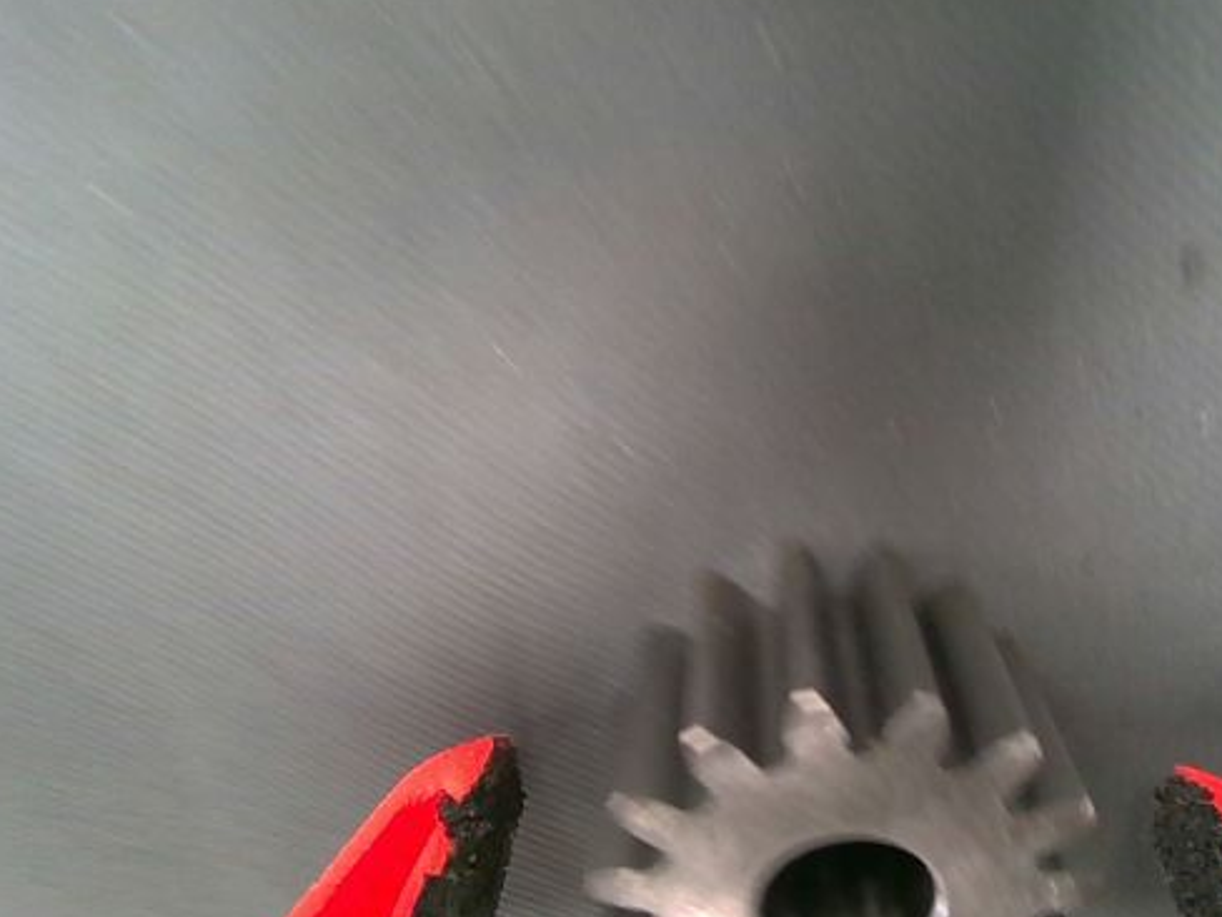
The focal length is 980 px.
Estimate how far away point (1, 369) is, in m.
0.080
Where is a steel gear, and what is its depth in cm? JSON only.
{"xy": [852, 885], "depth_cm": 8.6}
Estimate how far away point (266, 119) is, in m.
0.071
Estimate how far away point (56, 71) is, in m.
0.069
